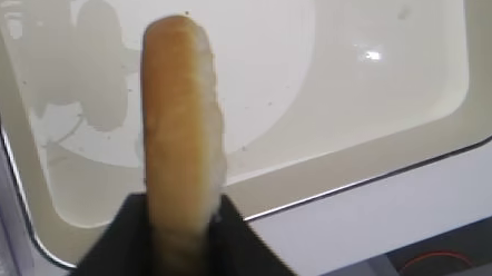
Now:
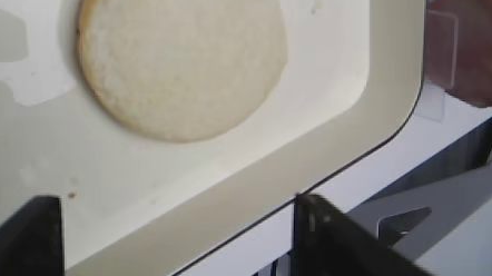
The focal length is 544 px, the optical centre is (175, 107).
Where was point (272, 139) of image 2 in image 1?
[359, 130]
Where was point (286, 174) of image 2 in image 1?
[368, 159]
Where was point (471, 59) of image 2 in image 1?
out of view
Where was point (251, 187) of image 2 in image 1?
[332, 165]
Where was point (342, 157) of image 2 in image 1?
[427, 151]
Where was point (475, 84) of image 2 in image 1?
out of view
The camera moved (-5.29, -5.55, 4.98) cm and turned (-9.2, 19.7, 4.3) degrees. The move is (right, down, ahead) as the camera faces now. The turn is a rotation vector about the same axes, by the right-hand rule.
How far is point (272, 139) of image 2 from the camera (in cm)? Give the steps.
Match in image 1: (359, 130)
Lens distortion: small
Without the rotation = (359, 130) rotated by (9.2, -19.7, -4.3) degrees = (164, 36)
Disparity in x = 164 - 272 = -108 px
Pixels from centre = 164 - 175 = -11 px
Depth = (focal length × move right - pixels from centre × move ahead) / disparity = (544 × (-5.29) - (-11) × 4.98) / (-108) = (-2877.76 - (-54.78)) / (-108) = -2822.98 / (-108) = 26.1 cm
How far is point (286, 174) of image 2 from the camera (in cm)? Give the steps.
Match in image 1: (368, 159)
Lens distortion: small
Without the rotation = (368, 159) rotated by (9.2, -19.7, -4.3) degrees = (173, 63)
Disparity in x = 173 - 286 = -113 px
Pixels from centre = 173 - 175 = -2 px
Depth = (focal length × move right - pixels from centre × move ahead) / disparity = (544 × (-5.29) - (-2) × 4.98) / (-113) = (-2877.76 - (-9.96)) / (-113) = -2867.8 / (-113) = 25.4 cm
